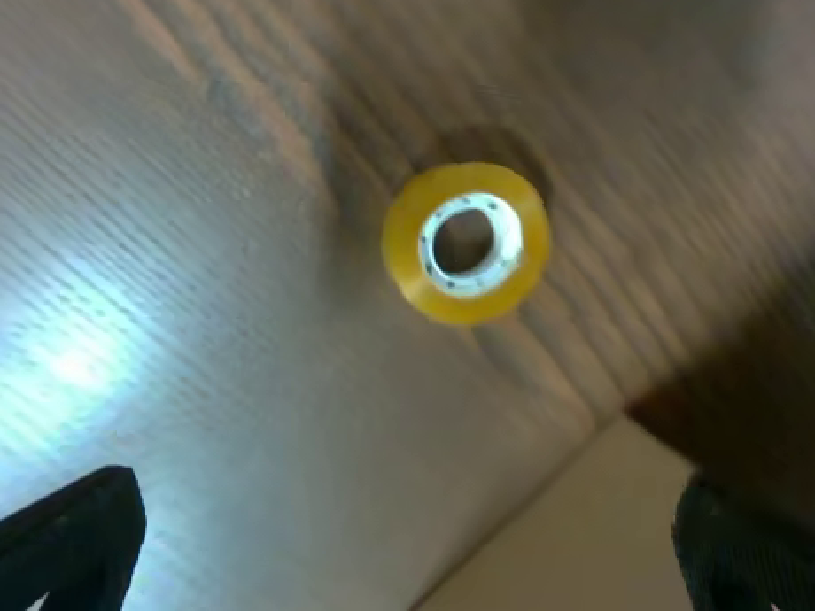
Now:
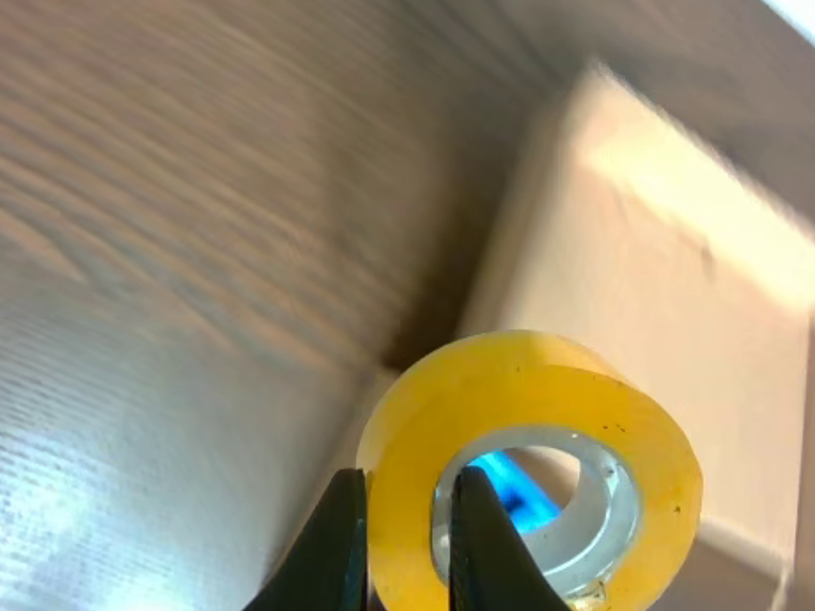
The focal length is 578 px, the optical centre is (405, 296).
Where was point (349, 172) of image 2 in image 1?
[681, 165]
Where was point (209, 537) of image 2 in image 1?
[371, 542]
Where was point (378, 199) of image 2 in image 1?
[700, 210]
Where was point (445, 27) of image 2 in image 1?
out of view
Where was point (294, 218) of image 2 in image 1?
[597, 205]
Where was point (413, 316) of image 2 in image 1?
[681, 364]
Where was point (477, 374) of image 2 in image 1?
moved
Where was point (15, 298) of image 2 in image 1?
[247, 206]
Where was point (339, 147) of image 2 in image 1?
[682, 129]
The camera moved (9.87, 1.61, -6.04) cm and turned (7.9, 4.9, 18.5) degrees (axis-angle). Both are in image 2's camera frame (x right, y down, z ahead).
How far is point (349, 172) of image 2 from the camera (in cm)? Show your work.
In image 1: (681, 165)
Lens distortion: small
Corrected for the turn = (681, 165) rotated by (-7.9, -4.9, -18.5) degrees = (577, 181)
Shift in x = 577 − 349 = 228 px
Pixels from centre = 577 − 405 = 172 px
Depth = (focal length × move right − pixels from centre × move ahead) ÷ shift = (578 × 9.87 − 172 × (-6.04)) ÷ 228 = (5704.86 − (-1038.88)) ÷ 228 = 6743.74 ÷ 228 = 29.6 cm
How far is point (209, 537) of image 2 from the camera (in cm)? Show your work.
In image 1: (371, 542)
Lens distortion: small
Corrected for the turn = (371, 542) rotated by (-7.9, -4.9, -18.5) degrees = (417, 648)
Shift in x = 417 − 209 = 208 px
Pixels from centre = 417 − 405 = 12 px
Depth = (focal length × move right − pixels from centre × move ahead) ÷ shift = (578 × 9.87 − 12 × (-6.04)) ÷ 208 = (5704.86 − (-72.48)) ÷ 208 = 5777.34 ÷ 208 = 27.8 cm
